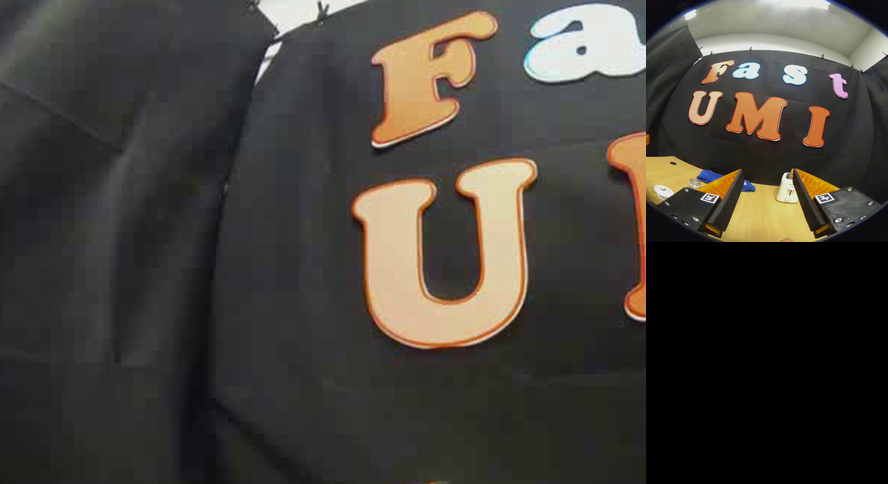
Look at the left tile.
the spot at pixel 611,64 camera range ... 0.64 metres.
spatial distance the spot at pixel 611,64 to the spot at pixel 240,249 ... 0.75 metres.
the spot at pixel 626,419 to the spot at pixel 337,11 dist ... 1.17 metres.
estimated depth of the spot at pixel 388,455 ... 0.68 metres.
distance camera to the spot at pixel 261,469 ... 0.79 metres.
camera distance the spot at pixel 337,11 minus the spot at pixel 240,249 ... 0.17 metres.
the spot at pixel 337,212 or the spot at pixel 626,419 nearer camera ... The spot at pixel 626,419.
